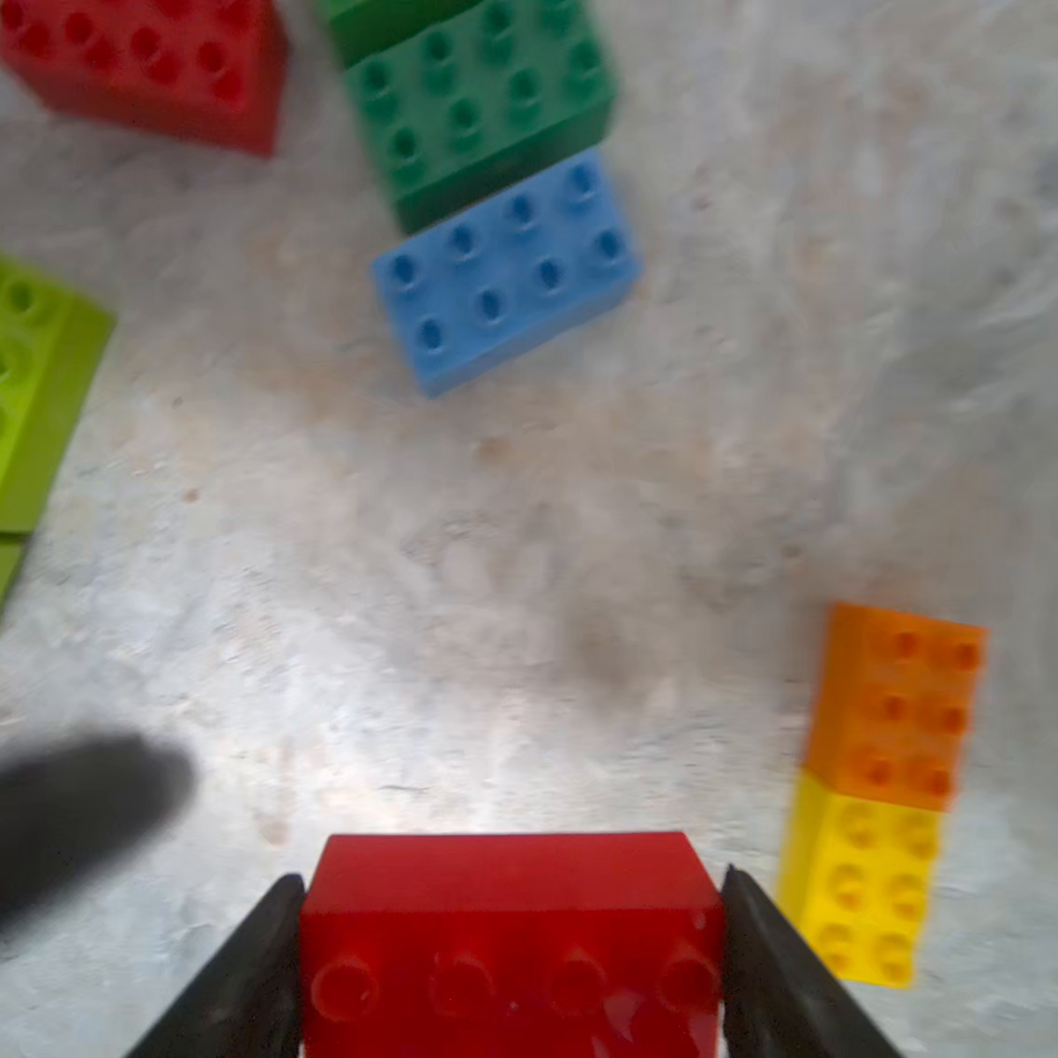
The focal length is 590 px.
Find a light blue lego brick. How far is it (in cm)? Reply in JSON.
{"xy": [529, 262], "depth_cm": 14.9}
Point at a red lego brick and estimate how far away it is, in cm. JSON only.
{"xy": [500, 945], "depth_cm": 7.7}
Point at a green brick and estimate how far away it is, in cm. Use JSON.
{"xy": [11, 336], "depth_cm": 15.1}
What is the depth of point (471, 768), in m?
0.17
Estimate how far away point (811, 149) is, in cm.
17.1
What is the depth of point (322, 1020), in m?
0.08
